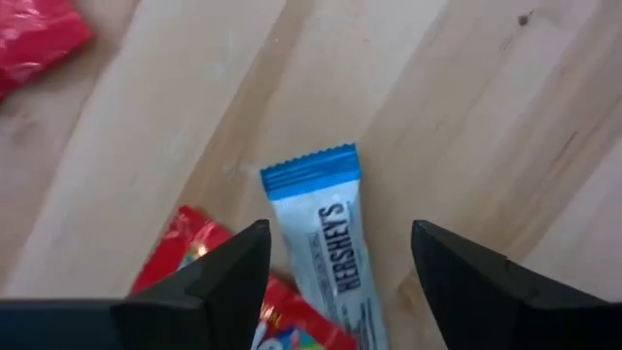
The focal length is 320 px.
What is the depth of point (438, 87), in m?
0.11
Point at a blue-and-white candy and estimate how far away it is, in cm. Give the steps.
Pixel: (326, 243)
Edge pixels: (306, 155), (343, 327)
Apparent size = √((343 - 306)² + (327 - 155)²) = 176 px
True size ≈ 6.2 cm
Distance = focal length · true size / apparent size = 320 · 6.2 / 176 = 11.3 cm
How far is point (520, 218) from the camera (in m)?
0.12
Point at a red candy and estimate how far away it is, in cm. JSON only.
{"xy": [173, 251], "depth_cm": 11.5}
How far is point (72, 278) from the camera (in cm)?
12.7
